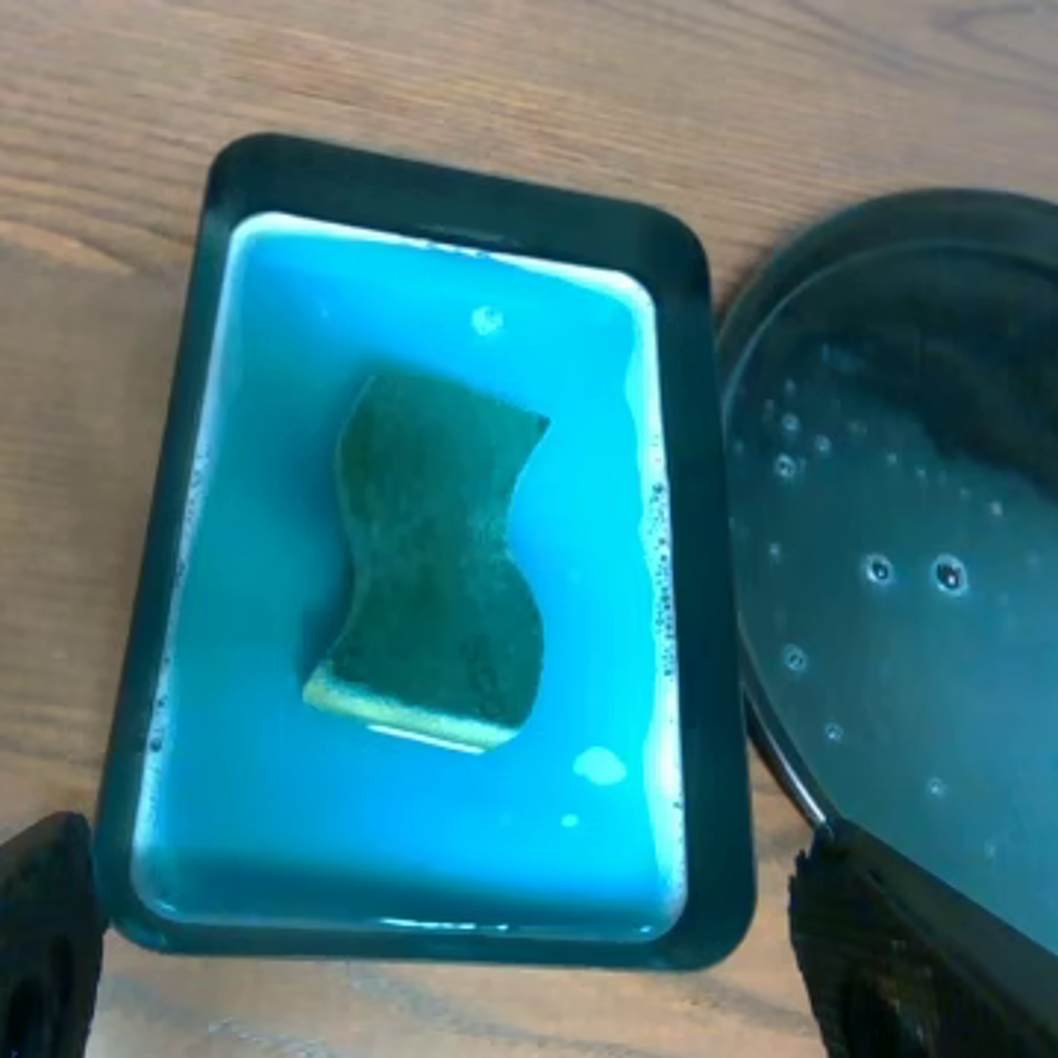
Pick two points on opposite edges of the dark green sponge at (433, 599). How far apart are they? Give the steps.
True size ≈ 11.7 cm
Opposite edges: (415, 732), (463, 386)
Apparent size = √((463 - 415)² + (732 - 386)²) = 349 px
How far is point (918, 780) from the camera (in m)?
0.340
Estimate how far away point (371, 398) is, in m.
0.318
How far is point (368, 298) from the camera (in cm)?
36.1
